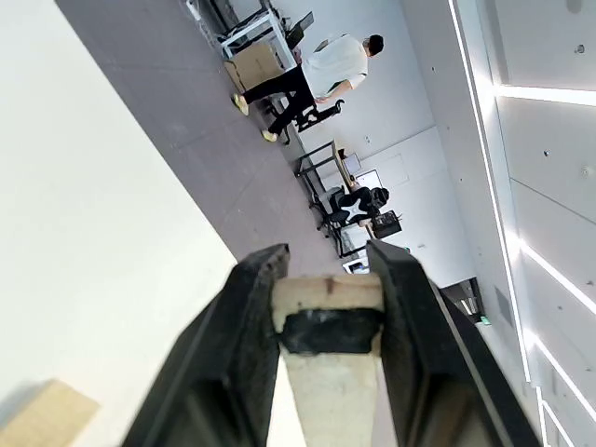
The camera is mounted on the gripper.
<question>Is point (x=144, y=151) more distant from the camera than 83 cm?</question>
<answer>No.</answer>
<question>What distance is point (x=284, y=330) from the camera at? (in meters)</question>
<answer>0.077 m.</answer>
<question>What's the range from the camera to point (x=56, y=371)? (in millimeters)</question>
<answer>202 mm.</answer>
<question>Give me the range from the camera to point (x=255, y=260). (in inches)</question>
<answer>3.1 in.</answer>
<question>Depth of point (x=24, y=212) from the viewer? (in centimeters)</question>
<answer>22.6 cm.</answer>
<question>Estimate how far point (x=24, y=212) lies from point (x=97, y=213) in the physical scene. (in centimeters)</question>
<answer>6.2 cm.</answer>
